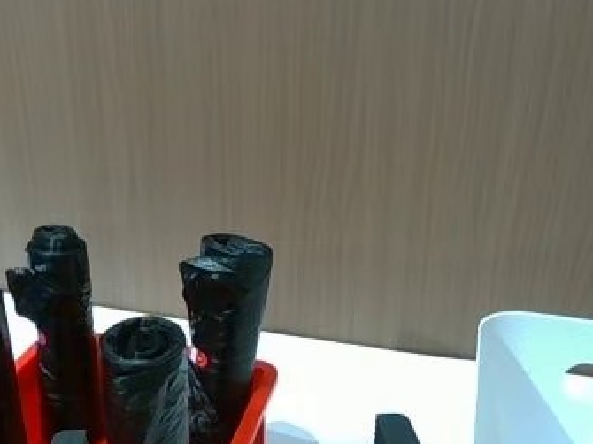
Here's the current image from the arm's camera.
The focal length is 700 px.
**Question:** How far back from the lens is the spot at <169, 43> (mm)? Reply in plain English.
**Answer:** The spot at <169, 43> sits 587 mm from the camera.

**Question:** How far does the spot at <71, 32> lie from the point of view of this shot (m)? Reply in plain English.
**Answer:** Relative to the camera, the spot at <71, 32> sits at a depth of 0.599 m.

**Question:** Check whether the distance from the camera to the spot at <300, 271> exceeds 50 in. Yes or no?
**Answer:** No.

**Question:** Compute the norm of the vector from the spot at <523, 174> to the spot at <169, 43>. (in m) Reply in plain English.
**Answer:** The distance from the spot at <523, 174> to the spot at <169, 43> is 0.308 m.

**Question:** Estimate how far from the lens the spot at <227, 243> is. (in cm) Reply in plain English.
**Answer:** Along the camera's viewing axis, the spot at <227, 243> is 44.2 cm out.

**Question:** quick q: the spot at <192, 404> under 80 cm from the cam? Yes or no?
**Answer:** Yes.

